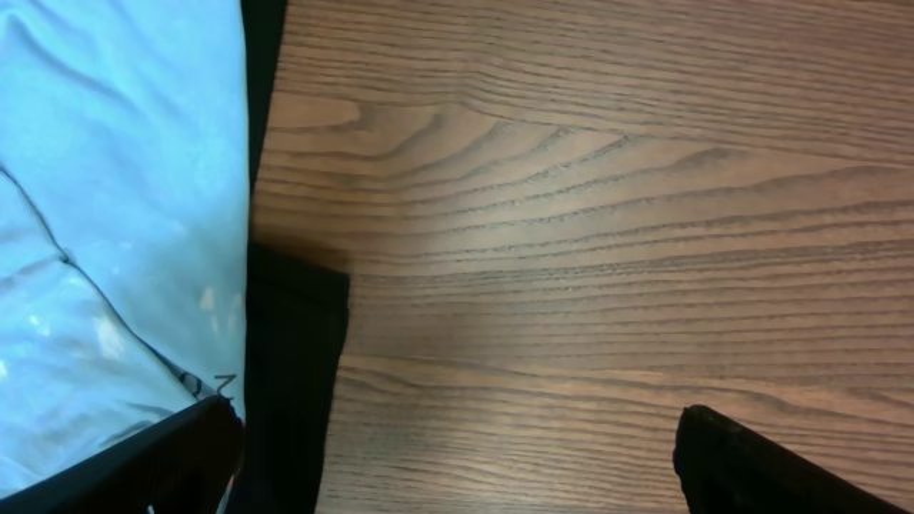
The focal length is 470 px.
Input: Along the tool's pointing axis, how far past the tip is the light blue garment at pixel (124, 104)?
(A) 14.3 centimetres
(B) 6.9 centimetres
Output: A
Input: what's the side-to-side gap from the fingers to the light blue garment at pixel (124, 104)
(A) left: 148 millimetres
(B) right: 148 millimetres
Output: A
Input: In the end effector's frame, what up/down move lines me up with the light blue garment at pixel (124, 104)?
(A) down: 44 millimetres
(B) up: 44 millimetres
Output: B
